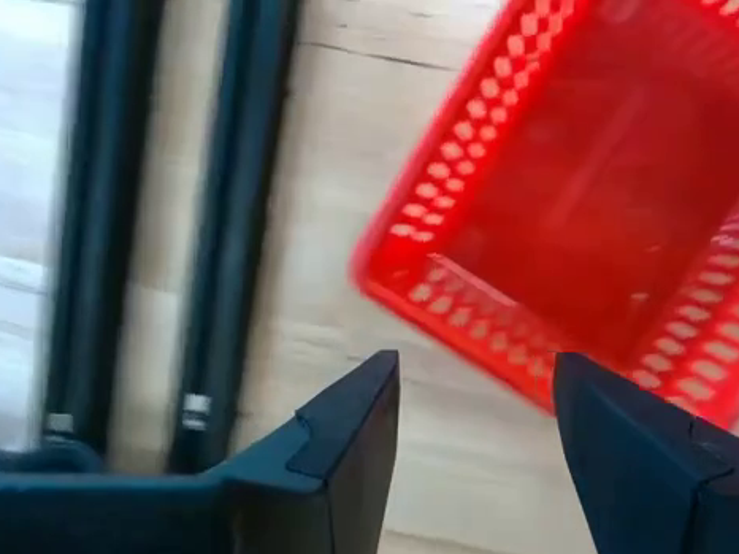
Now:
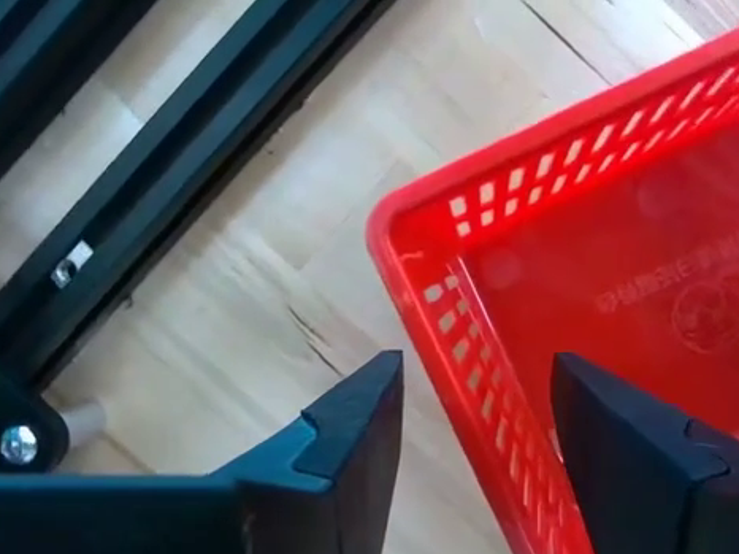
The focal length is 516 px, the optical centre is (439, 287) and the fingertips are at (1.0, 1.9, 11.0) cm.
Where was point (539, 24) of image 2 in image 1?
[388, 63]
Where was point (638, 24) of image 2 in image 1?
[455, 18]
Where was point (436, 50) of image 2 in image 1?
[335, 126]
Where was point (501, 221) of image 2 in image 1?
[453, 202]
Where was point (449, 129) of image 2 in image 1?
[375, 171]
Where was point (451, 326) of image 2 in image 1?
[448, 305]
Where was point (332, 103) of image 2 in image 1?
[291, 206]
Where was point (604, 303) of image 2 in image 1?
[552, 221]
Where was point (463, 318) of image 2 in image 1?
[457, 293]
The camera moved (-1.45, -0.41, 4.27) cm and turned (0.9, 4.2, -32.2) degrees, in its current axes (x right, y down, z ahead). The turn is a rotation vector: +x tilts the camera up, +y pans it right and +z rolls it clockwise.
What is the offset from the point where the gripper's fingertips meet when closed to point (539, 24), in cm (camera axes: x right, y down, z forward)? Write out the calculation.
Match in image 1: (388, 63)
Lens distortion: small
Corrected for the turn = (388, 63) rotated by (-0.9, -4.2, 32.2) degrees = (477, 69)
Shift in x = 477 - 539 = -62 px
Pixels from centre = 477 - 439 = 38 px
Depth = (focal length × move right - pixels from centre × move ahead) / shift = (516 × (-1.45) - 38 × 4.27) / (-62) = (-748.2 - 162.26) / (-62) = -910.46 / (-62) = 14.7 cm
Right of the camera = (x - centre x) × depth / focal length = (539 - 439) × 14.7 / 516 = 2.8 cm
Down from the camera = (y - centre y) × depth / focal length = (24 - 287) × 14.7 / 516 = -7.5 cm
From the fingertips = (right, down, depth) - fingertips = (2.8, -7.5, 14.7) - (1.0, 1.9, 11.0) = (1.8, -9.4, 3.7) cm
Between the fingers? no
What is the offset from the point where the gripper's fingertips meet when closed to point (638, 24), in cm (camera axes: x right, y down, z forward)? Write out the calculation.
Match in image 1: (455, 18)
Lens distortion: small
Corrected for the turn = (455, 18) rotated by (-0.9, -4.2, 32.2) degrees = (555, 69)
Shift in x = 555 - 638 = -83 px
Pixels from centre = 555 - 439 = 116 px
Depth = (focal length × move right - pixels from centre × move ahead) / shift = (516 × (-1.45) - 116 × 4.27) / (-83) = (-748.2 - 495.32) / (-83) = -1243.52 / (-83) = 15.0 cm
Right of the camera = (x - centre x) × depth / focal length = (638 - 439) × 15.0 / 516 = 5.8 cm
Down from the camera = (y - centre y) × depth / focal length = (24 - 287) × 15.0 / 516 = -7.6 cm
From the fingertips = (right, down, depth) - fingertips = (5.8, -7.6, 15.0) - (1.0, 1.9, 11.0) = (4.8, -9.5, 4.0) cm
Between the fingers? no
